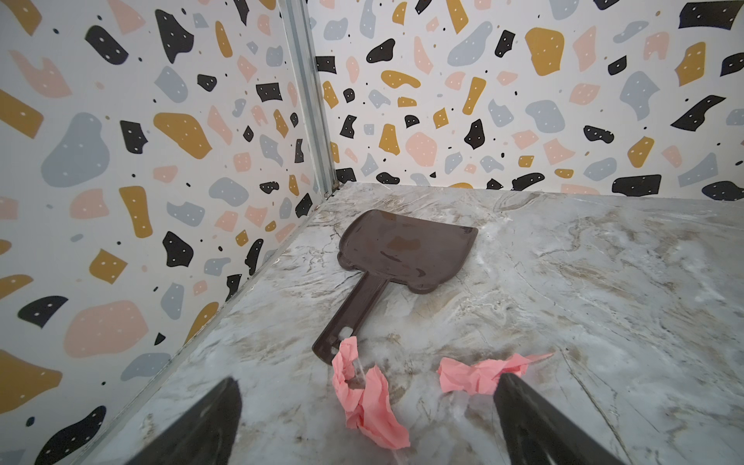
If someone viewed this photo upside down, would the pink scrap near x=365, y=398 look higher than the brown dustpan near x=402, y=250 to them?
Yes
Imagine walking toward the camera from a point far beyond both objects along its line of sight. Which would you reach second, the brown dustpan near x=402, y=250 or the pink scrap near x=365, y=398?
The pink scrap
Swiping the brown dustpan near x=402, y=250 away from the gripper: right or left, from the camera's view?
Right
